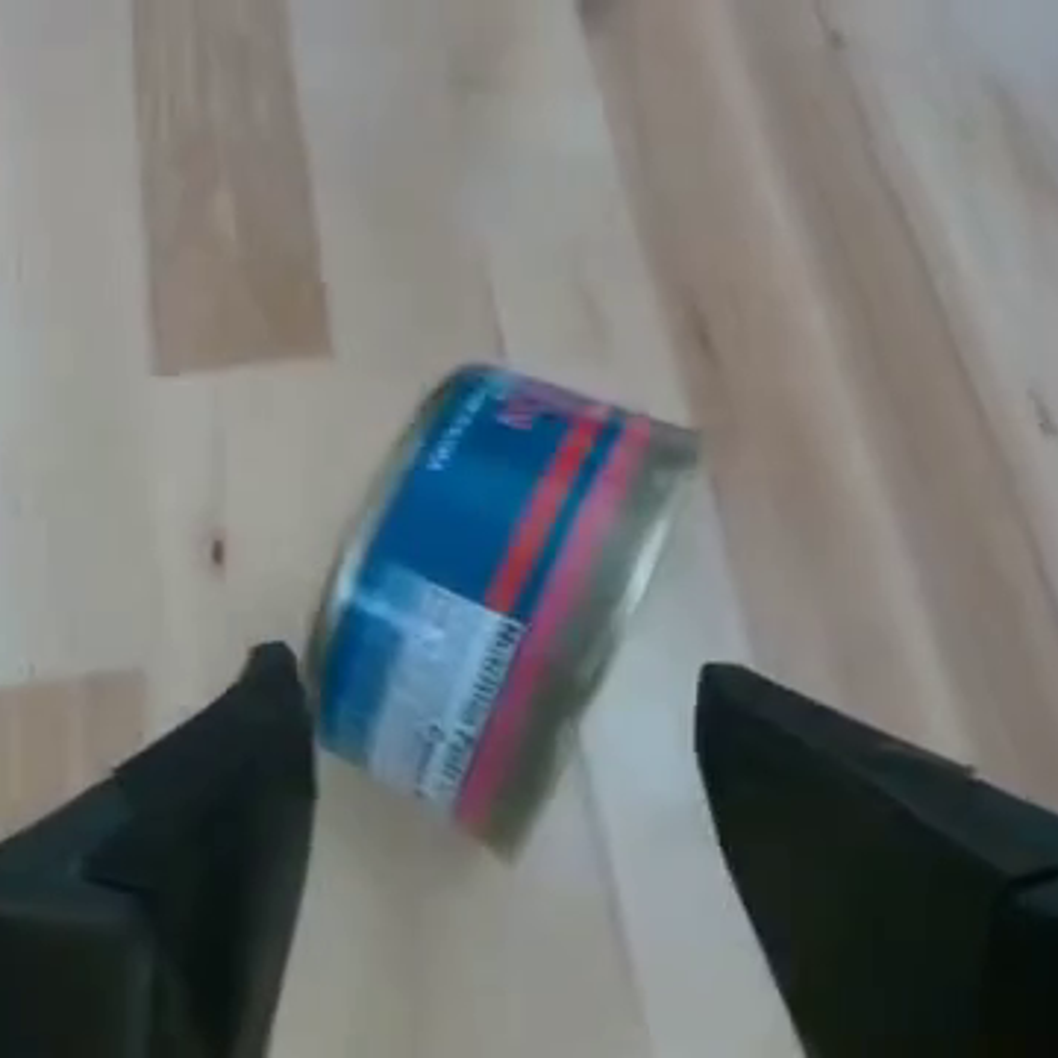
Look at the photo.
(1) Ignore everything else; how wide is the tin?
Solution: 0.044 m.
(2) What is the maximum extent of the tin?
Solution: 0.072 m.
